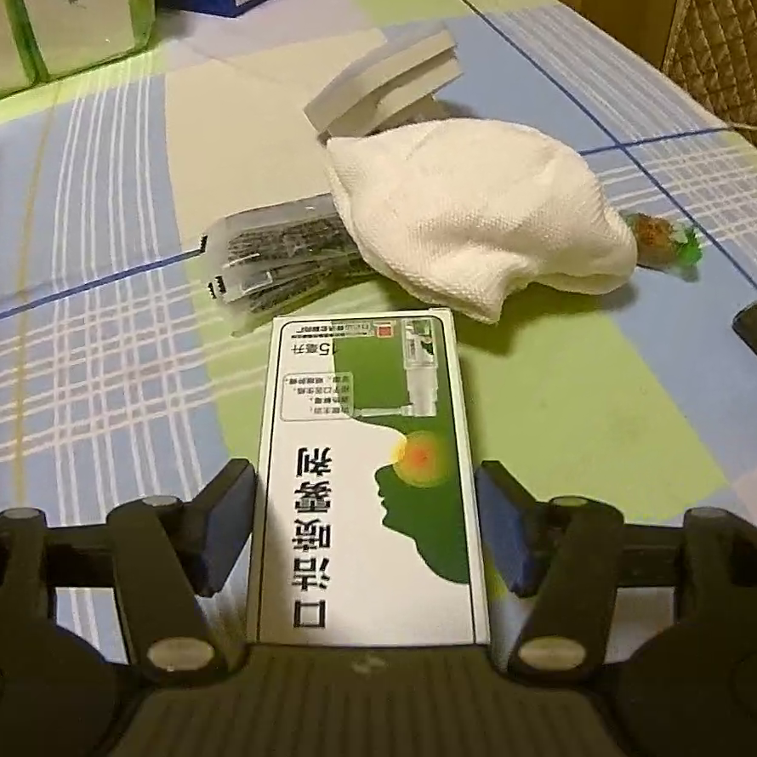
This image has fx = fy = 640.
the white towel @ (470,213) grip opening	89 millimetres
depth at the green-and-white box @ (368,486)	150 millimetres
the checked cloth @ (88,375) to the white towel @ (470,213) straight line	150 millimetres
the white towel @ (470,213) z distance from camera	201 millimetres
